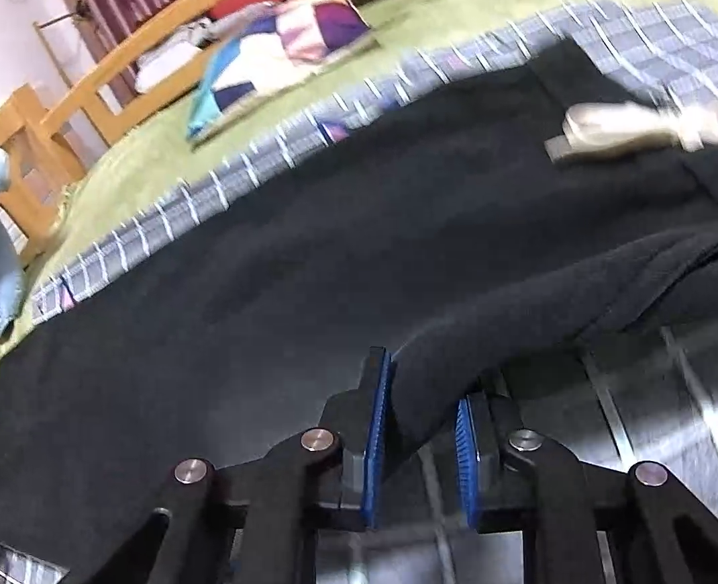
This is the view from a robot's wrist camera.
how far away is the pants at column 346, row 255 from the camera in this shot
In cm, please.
25.2cm

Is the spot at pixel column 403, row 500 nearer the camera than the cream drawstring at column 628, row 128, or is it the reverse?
The spot at pixel column 403, row 500

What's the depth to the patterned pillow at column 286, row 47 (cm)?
59.6cm

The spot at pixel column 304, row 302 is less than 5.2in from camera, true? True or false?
False

